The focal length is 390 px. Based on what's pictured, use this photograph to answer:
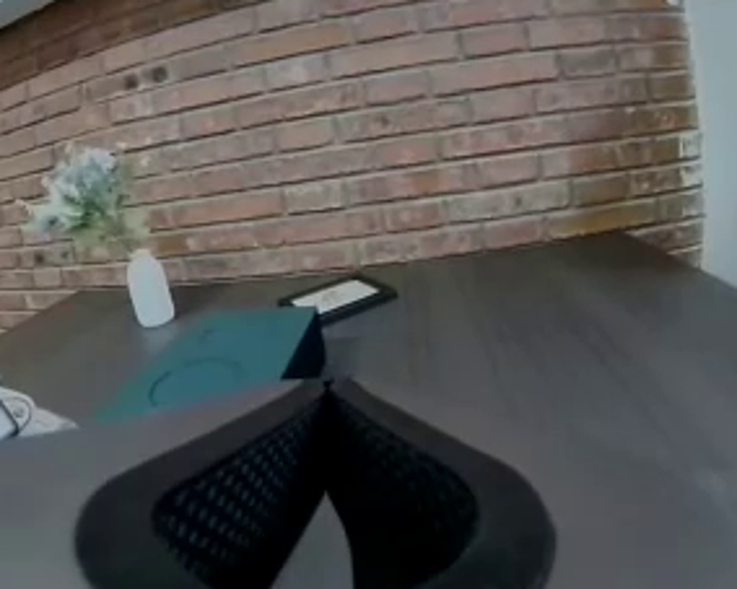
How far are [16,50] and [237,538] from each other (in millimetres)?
1122

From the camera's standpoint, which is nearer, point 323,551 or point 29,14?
point 323,551

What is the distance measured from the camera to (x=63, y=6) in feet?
1.813

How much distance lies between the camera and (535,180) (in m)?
0.664

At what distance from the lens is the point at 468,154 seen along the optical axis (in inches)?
25.69

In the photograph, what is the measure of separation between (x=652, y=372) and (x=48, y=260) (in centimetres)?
115.5

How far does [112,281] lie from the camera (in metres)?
0.799

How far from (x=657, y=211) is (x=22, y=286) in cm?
149.9

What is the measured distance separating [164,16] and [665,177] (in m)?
1.034

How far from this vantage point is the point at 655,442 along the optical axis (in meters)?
0.278

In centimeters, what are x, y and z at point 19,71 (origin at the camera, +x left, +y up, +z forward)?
(82.9, 47.9, 61.3)

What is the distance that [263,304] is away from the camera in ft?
2.095

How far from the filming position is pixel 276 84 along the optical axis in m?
0.618

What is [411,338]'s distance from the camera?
491 mm

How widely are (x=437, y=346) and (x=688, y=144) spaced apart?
2.147 feet

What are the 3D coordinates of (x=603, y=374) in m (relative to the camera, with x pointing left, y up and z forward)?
(-0.225, -0.085, 0.364)

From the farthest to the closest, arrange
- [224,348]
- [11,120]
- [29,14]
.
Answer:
1. [11,120]
2. [29,14]
3. [224,348]

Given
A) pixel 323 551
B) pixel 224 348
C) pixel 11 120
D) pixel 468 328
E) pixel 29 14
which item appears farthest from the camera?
pixel 11 120

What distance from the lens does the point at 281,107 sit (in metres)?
0.635

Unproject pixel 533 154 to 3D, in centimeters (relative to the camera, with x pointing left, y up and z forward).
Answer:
(-30.0, 23.8, 64.7)

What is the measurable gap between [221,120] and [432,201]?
423 millimetres

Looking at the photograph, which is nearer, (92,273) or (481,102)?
(481,102)

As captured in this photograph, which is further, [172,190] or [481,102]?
[172,190]
